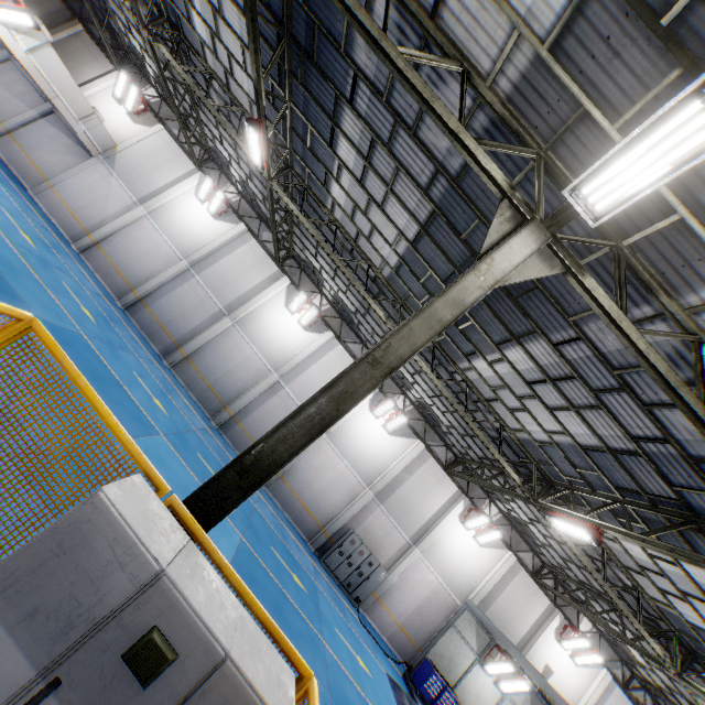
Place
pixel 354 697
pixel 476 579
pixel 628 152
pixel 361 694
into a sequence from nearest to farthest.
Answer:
pixel 628 152 < pixel 354 697 < pixel 361 694 < pixel 476 579

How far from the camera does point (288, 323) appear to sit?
19953 mm

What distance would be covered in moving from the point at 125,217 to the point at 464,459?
75.0ft

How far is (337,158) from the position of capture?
412 inches

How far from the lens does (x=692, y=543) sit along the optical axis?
8977 mm

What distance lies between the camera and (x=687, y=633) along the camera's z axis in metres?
12.1

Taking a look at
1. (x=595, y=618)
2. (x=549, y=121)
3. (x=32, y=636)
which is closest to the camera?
(x=32, y=636)

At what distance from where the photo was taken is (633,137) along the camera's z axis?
353cm

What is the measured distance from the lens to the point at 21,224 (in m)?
13.6

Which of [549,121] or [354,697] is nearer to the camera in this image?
[549,121]

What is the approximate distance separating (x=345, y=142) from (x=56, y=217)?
18221mm

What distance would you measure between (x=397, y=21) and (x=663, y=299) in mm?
6599

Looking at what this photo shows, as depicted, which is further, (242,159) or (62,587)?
(242,159)

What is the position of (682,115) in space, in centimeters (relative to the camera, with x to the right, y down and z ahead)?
(290, -209, 310)

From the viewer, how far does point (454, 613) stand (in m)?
18.6

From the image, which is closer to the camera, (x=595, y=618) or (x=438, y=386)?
(x=438, y=386)

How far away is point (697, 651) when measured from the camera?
1236cm

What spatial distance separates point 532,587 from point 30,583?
24.1 m

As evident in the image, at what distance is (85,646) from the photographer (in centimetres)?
218

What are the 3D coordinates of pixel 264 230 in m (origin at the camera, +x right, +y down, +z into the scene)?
(-5.16, -7.17, 20.75)

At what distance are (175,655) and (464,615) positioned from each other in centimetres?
1921

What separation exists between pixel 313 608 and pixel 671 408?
38.8ft

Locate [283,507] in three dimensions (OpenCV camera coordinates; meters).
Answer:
(-3.56, 8.00, 18.22)
